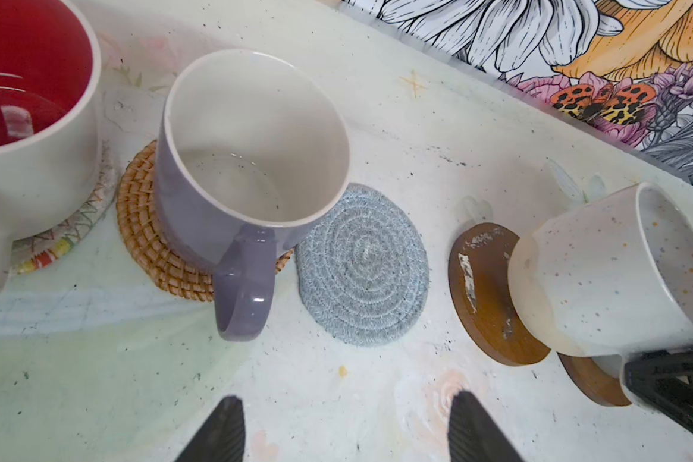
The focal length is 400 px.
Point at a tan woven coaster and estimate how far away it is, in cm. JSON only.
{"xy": [139, 223], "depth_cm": 22.3}
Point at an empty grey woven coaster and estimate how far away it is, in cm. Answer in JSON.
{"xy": [365, 267], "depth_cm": 28.0}
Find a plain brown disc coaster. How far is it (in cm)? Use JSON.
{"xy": [484, 291], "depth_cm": 31.5}
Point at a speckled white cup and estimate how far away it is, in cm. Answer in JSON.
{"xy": [615, 273], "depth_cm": 22.4}
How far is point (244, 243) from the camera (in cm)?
16.7
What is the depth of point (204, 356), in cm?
21.5
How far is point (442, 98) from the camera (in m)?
0.421
